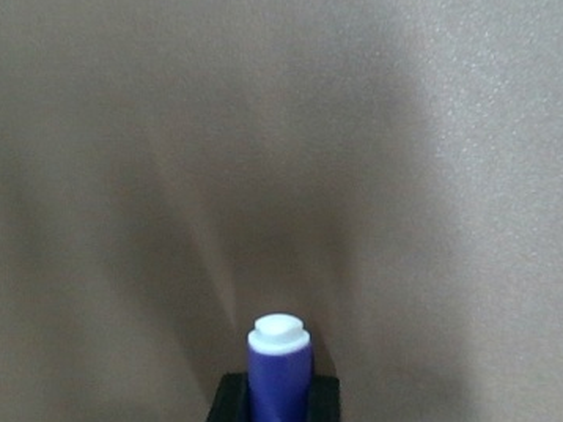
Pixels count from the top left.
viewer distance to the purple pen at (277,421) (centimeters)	15
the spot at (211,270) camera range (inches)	6
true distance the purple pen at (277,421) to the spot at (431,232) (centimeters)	6
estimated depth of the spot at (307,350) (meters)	0.15
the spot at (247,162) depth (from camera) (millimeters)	145
